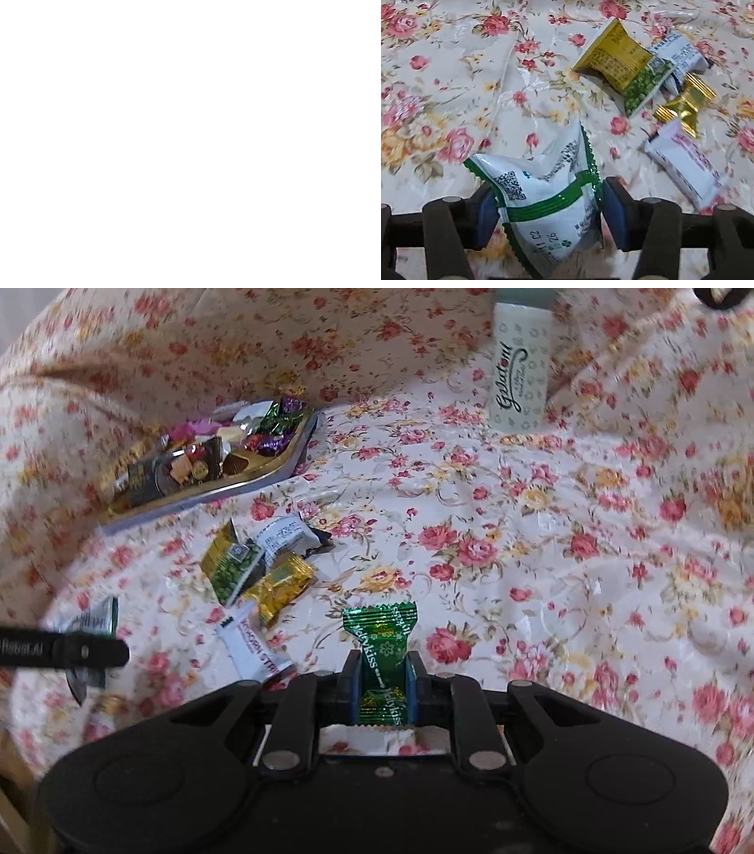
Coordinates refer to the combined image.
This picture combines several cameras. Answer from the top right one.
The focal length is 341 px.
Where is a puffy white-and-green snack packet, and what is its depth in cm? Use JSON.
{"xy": [547, 196], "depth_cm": 13.0}
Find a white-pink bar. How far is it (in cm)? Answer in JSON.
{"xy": [686, 168], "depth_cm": 21.9}
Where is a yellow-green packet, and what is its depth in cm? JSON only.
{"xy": [625, 66], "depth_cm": 24.0}
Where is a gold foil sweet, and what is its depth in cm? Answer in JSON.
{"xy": [686, 104], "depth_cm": 24.4}
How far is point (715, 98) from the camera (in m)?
0.27
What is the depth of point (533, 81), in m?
0.25
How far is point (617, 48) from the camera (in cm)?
24.4
